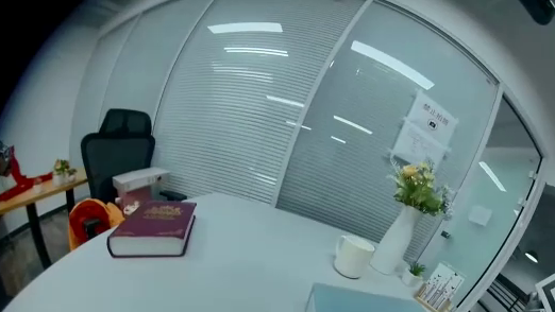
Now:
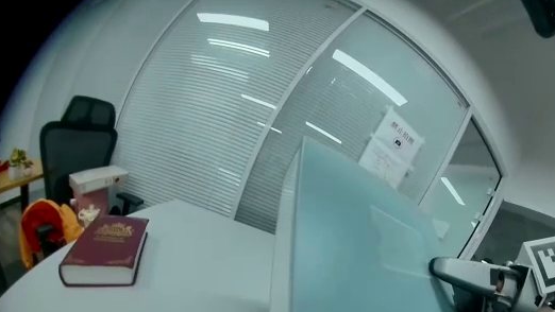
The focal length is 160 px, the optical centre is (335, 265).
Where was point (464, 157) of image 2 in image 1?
[500, 139]
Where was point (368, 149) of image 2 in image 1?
[402, 132]
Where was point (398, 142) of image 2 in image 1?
[432, 124]
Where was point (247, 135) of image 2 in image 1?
[281, 131]
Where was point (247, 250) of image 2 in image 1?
[290, 236]
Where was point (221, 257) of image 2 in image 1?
[266, 240]
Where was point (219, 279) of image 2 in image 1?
[266, 259]
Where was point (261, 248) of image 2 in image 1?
[303, 235]
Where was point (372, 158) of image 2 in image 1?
[408, 142]
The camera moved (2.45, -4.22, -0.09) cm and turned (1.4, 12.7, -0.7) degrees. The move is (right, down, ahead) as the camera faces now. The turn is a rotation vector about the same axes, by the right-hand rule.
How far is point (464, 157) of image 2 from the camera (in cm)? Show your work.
Match in image 1: (500, 139)
Lens distortion: too large to triangulate
Estimated depth: about 119.3 cm
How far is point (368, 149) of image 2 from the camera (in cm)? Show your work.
Match in image 1: (402, 132)
Lens distortion: too large to triangulate
Estimated depth: about 79.9 cm
